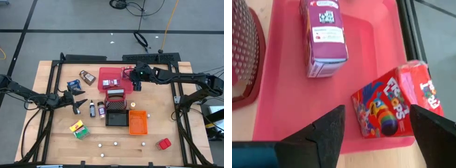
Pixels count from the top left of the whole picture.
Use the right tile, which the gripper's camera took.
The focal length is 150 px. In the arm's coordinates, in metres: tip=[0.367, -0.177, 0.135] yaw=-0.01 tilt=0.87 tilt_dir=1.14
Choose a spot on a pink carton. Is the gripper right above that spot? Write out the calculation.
Pink carton: pixel (324, 38)
Where the gripper would land: (328, 130)
Error right in the image ≈ -0.037 m
Error up in the image ≈ 0.091 m
Image right, in the arm's axes = (cos(yaw), sin(yaw)) = (cos(-0.01), sin(-0.01)) = (1.000, -0.010)
Image up, in the arm's axes = (-sin(yaw), cos(yaw)) = (0.010, 1.000)
Move = error right · image right + error up · image up = -0.037 · (1.000, -0.010) + 0.091 · (0.010, 1.000) = (-0.036, 0.091) m
Goal = tip + move = (0.367, -0.177) + (-0.036, 0.091) = (0.331, -0.086) m
Length of the move = √((-0.036)² + 0.091²) = 0.098 m
Lined up (within 0.02 m)? 0.098 ≥ 0.02, so no
